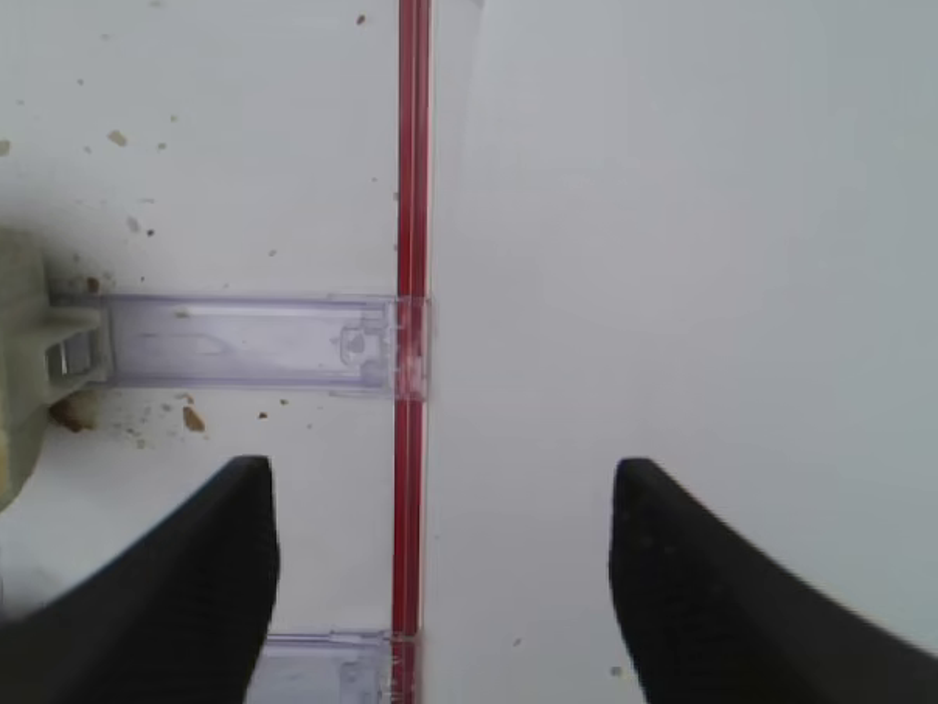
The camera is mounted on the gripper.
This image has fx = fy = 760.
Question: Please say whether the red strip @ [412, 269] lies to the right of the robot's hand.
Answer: No

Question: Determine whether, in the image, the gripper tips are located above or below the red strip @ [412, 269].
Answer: Below.

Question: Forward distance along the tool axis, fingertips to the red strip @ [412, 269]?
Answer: About 15.8cm.

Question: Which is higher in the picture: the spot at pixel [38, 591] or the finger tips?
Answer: The finger tips.

